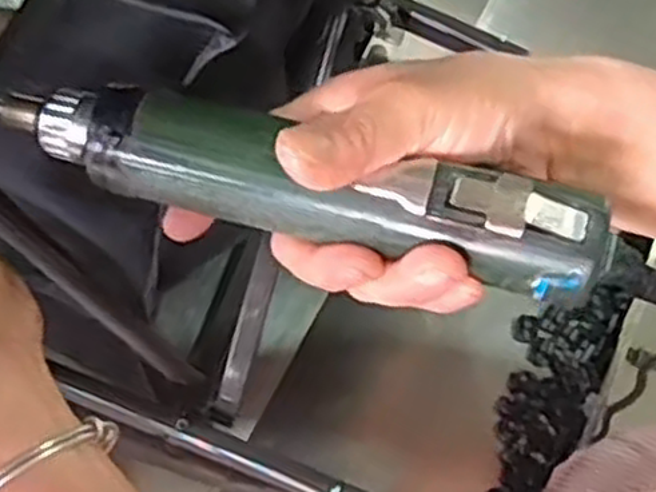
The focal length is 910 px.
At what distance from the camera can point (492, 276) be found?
31.0cm

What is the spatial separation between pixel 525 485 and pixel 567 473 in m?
0.084

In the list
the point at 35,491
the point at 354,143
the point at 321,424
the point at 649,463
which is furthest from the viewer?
the point at 321,424

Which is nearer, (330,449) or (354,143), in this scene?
(354,143)

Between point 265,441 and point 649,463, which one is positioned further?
point 265,441

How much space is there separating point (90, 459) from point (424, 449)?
0.485 metres

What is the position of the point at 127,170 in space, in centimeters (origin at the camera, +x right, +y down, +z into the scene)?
(-7.1, -2.7, 32.5)

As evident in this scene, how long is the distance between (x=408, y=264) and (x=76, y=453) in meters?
0.148

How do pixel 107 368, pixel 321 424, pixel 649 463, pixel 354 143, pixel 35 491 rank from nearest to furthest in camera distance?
pixel 354 143, pixel 35 491, pixel 649 463, pixel 107 368, pixel 321 424

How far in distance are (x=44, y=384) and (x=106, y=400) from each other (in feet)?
0.667

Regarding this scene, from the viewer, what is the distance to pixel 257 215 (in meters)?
0.320

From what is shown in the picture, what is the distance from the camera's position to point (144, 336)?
1.835 ft

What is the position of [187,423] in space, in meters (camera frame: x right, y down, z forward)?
(-0.087, 0.110, 0.568)

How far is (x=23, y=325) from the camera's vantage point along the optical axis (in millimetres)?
370

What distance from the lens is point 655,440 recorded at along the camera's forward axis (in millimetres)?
505

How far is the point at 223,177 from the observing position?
0.321m

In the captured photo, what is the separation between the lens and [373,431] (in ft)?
2.615

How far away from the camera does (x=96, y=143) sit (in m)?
0.326

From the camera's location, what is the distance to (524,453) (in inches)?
23.75

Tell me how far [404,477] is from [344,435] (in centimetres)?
6.7

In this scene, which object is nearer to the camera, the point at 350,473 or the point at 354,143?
the point at 354,143

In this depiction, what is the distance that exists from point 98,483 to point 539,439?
349 mm

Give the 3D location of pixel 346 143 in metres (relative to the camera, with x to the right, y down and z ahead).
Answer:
(0.006, -0.031, 0.274)
